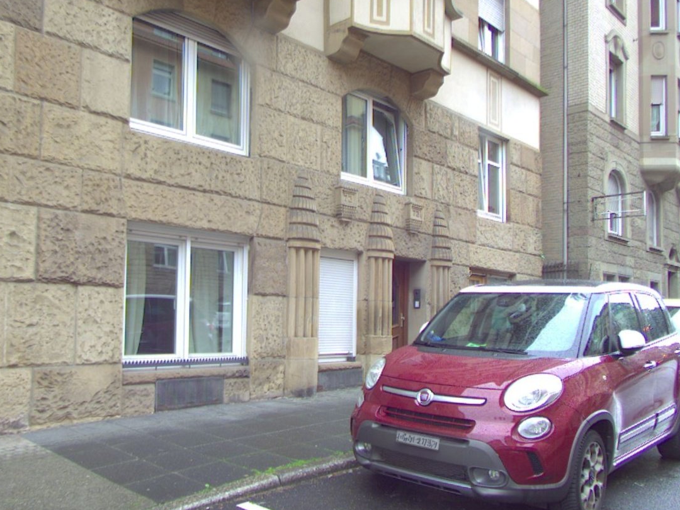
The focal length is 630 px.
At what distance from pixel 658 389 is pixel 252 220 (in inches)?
194

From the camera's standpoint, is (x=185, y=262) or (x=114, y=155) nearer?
(x=114, y=155)

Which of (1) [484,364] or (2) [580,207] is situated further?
(2) [580,207]

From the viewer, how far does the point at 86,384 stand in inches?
253

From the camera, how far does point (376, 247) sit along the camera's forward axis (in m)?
10.4

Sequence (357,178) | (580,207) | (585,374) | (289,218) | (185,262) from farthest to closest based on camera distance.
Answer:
(580,207) > (357,178) > (289,218) > (185,262) > (585,374)

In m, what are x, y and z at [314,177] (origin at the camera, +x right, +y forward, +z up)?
(-0.41, 9.45, 1.11)

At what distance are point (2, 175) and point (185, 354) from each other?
3.04 meters

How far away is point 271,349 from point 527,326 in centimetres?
324

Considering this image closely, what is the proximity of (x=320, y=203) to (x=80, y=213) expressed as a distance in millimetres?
3980

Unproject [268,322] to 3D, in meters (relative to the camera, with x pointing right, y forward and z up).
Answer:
(-1.00, 8.58, -0.89)

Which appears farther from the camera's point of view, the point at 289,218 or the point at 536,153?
the point at 536,153

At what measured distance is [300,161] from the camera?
924 cm

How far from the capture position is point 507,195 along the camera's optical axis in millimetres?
14600

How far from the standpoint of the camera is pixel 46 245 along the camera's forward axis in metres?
6.10

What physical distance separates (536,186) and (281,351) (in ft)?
29.3

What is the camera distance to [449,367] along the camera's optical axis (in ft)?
15.4

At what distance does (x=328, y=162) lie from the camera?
972 centimetres

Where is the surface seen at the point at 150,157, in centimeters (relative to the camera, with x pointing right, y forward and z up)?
(-224, 719, 112)

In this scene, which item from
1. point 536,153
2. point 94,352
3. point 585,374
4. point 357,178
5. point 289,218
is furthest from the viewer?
point 536,153

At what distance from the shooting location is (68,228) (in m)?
6.35

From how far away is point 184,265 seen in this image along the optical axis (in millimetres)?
7763

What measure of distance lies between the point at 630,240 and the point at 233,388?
617 inches
